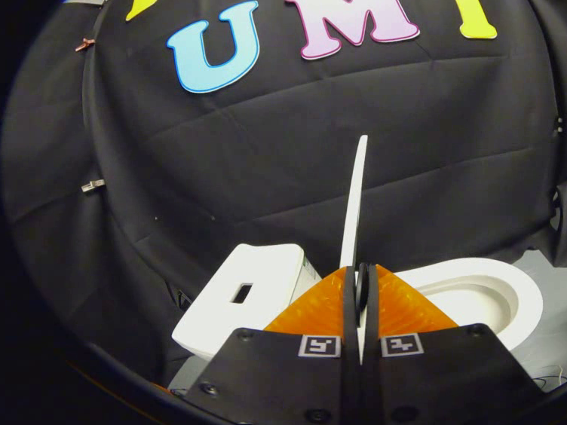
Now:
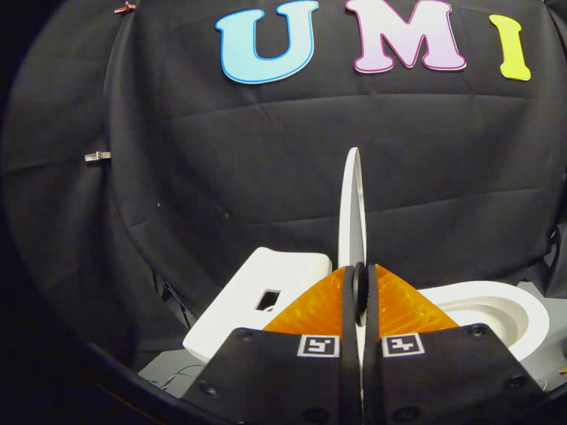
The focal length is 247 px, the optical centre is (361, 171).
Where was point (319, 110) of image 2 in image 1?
[275, 104]
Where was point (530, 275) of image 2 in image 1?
[536, 242]
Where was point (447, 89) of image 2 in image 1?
[403, 59]
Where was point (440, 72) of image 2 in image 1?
[392, 44]
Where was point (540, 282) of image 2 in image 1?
[548, 249]
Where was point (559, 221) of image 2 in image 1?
[558, 182]
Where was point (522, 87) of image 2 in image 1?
[489, 46]
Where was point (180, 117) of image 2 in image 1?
[155, 135]
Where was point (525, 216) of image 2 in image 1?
[517, 181]
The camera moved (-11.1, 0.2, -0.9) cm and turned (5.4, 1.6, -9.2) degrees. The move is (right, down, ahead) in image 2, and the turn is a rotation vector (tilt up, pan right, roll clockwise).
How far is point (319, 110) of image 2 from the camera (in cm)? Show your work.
In image 1: (275, 104)
Lens distortion: too large to triangulate
Depth by eye ~ 67.5 cm
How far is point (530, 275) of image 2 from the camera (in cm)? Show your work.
In image 1: (536, 242)
Lens distortion: too large to triangulate
Depth by eye ~ 94.9 cm
